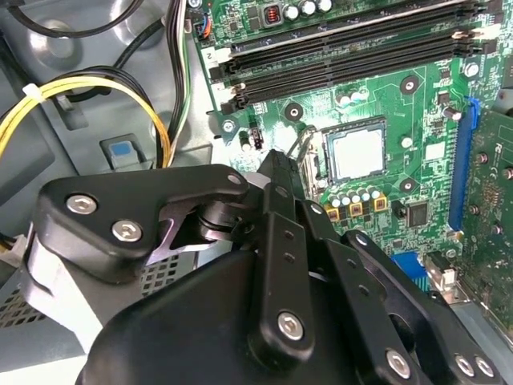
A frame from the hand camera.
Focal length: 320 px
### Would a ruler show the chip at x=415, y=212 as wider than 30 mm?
No.

